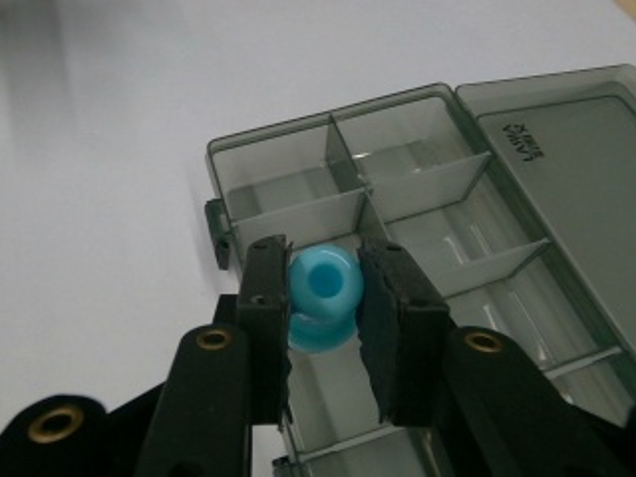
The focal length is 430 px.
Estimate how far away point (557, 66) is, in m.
0.285
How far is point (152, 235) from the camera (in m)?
0.237
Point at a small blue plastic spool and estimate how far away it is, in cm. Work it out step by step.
Pixel: (324, 275)
Edge pixels: (325, 245), (325, 350)
Size in pixels = 350 − 245 = 105 px
True size ≈ 2.4 cm
Depth = focal length × true size ÷ size in pixels = 430 × 2.4 ÷ 105 = 9.8 cm
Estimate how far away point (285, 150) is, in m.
0.230
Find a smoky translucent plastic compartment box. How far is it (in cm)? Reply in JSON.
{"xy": [318, 179], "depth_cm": 24.8}
